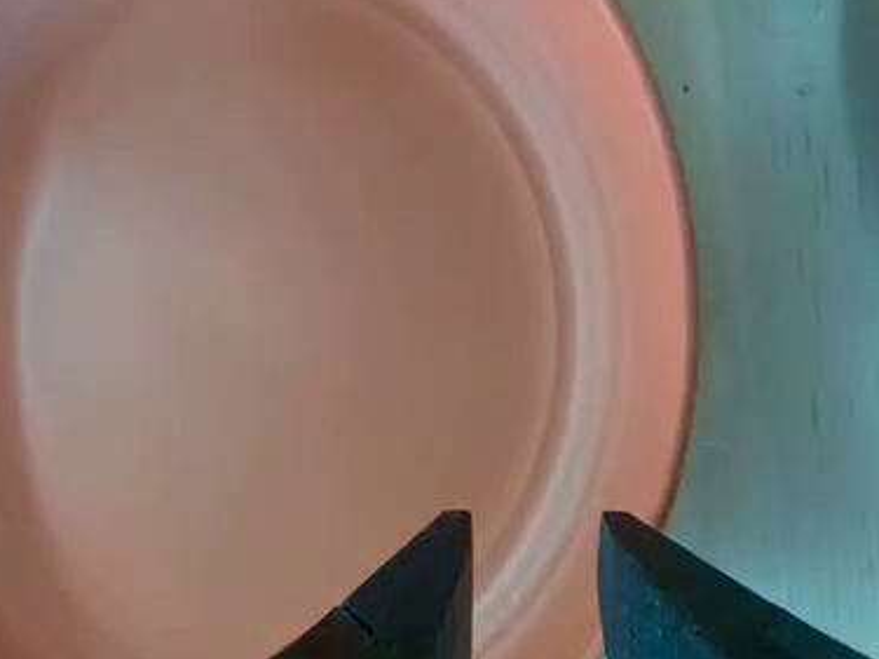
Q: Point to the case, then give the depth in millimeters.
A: This photo doesn't show any case.
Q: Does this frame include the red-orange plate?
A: yes
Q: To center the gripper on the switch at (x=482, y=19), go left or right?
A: There isn't a switch in this view.
